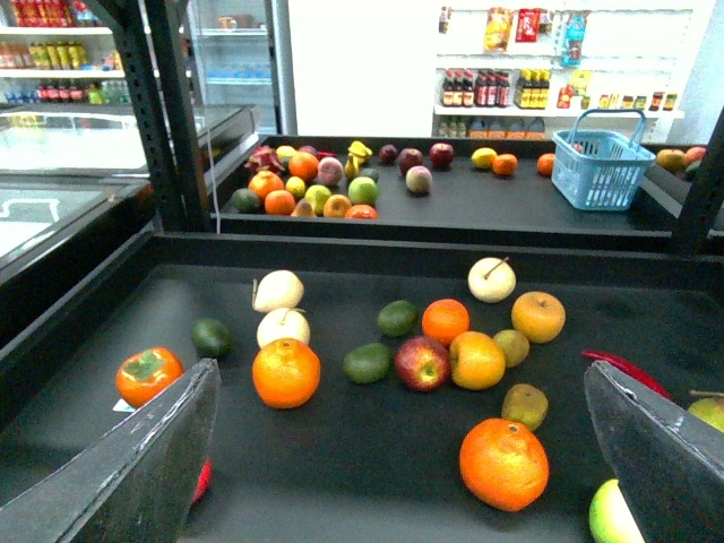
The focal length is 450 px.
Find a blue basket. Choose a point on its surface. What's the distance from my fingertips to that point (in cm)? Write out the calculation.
Where the fingertips would meet: pixel (397, 378), depth ≈ 10.0 cm
Blue basket: pixel (600, 170), depth ≈ 118.6 cm
Ahead = object depth − fingertip depth = 118.6 − 10.0 = 108.6 cm
Right of the fingertips ≈ 62.3 cm
Down from the fingertips ≈ -30.7 cm
Straight-line distance = √(ahead² + right² + down²) = √(108.6² + 62.3² + (-30.7)²) = 128.9 cm
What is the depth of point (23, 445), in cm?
58.9
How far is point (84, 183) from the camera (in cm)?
100.2
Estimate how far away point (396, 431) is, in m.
0.60
